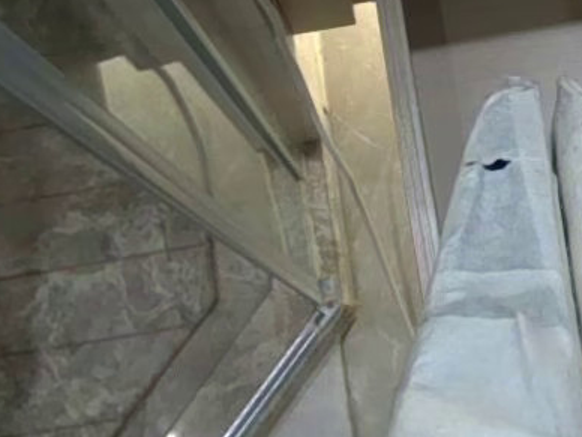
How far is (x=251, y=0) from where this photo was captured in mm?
636

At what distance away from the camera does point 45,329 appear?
3.175 ft

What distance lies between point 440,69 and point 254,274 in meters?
0.306

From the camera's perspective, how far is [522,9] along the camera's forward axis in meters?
0.761

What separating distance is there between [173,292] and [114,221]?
0.092 m

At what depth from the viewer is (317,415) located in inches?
37.15

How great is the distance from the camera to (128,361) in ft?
3.125

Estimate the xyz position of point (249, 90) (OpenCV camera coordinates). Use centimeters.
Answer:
(-3.2, -9.5, 72.7)

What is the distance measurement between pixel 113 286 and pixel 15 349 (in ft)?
0.339

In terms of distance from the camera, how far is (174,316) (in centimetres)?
95.9

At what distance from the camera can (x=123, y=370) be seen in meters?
0.952

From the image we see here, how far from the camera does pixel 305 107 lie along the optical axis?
0.862m

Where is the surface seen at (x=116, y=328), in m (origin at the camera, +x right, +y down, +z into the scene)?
(-0.164, 0.102, 0.962)

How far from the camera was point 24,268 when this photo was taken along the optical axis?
0.985 meters

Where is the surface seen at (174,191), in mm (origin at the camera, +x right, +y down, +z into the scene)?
(-58, -14, 498)

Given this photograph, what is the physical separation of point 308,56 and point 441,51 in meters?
0.180
